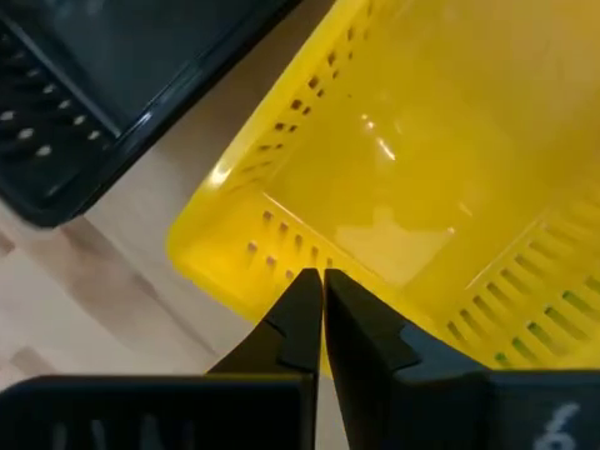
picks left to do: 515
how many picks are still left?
515 picks

How much distance separates the camera from the spot at pixel column 584, row 299?
approx. 16.7 cm

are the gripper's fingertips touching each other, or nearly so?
yes, the two tips meet or almost meet near the middle of the view.

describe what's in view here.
a shiny yellow plastic basket takes up much of the view, with part of a black one at the upper left. they're on a pale, wood-look surface. a dark gripper reaches in from the bottom, with its fingers close together.

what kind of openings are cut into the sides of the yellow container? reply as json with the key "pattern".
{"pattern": "rows of small holes and longer slots"}

